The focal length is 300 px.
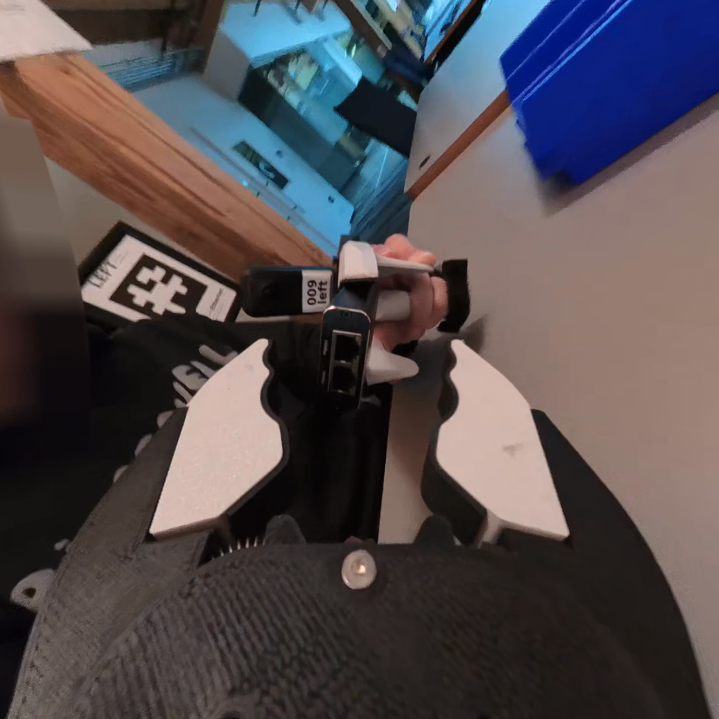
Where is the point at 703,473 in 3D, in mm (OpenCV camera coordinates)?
(155, 52, 136)

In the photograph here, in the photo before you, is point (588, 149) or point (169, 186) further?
point (169, 186)

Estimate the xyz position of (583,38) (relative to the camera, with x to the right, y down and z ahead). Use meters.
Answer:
(0.253, -0.363, 0.341)

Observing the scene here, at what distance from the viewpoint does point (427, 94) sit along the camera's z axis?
127.3 centimetres

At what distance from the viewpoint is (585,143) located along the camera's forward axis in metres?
0.266

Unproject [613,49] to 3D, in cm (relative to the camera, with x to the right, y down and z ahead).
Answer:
(18.2, -22.3, 21.6)

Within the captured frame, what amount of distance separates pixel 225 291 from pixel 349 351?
77.4cm

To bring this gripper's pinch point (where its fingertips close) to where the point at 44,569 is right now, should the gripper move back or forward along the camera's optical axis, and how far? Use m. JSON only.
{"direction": "forward", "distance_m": 0.119}

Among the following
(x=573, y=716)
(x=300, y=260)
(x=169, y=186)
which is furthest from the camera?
(x=300, y=260)

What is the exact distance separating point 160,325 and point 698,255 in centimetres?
55.7

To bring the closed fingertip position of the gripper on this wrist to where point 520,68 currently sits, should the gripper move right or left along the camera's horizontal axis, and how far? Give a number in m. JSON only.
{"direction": "right", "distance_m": 0.198}

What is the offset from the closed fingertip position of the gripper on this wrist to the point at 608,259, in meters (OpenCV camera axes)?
(0.189, -0.068, 0.084)

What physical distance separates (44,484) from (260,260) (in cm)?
66.1

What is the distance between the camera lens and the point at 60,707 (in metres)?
0.040

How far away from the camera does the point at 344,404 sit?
144 millimetres

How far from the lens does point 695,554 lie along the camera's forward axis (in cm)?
12.6

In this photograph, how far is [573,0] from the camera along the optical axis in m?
0.327

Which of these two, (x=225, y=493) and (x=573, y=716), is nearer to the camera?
(x=573, y=716)

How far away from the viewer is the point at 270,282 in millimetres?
264

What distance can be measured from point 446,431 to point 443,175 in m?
0.685

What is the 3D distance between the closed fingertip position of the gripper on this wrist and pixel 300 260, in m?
0.788

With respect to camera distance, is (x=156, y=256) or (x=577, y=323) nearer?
(x=577, y=323)

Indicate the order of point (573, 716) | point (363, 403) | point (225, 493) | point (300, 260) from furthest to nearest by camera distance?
point (300, 260)
point (363, 403)
point (225, 493)
point (573, 716)

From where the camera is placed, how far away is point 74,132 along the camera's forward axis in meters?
0.643

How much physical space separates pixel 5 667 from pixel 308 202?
17.061ft

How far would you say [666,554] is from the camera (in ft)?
0.433

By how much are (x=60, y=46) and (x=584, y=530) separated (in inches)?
45.17
